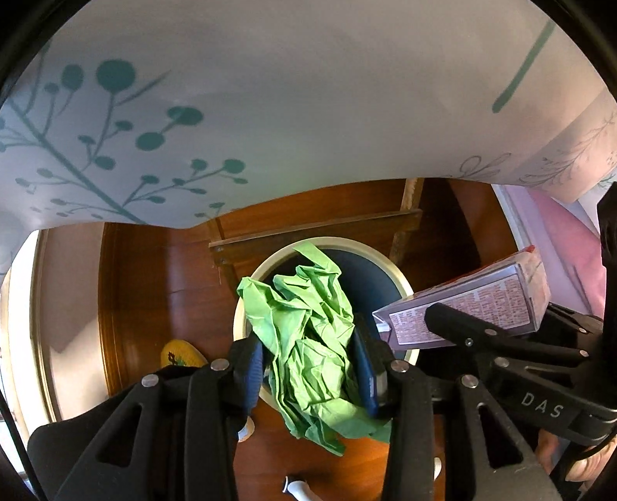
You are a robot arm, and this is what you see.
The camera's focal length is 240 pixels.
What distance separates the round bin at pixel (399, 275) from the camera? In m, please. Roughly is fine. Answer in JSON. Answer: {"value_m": 0.30}
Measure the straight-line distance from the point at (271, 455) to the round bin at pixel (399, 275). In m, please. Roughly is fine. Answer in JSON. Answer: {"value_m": 0.46}
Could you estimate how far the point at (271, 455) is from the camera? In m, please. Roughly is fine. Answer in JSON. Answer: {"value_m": 0.37}
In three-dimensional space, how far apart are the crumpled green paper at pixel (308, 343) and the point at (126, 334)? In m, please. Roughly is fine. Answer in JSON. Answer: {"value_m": 0.57}
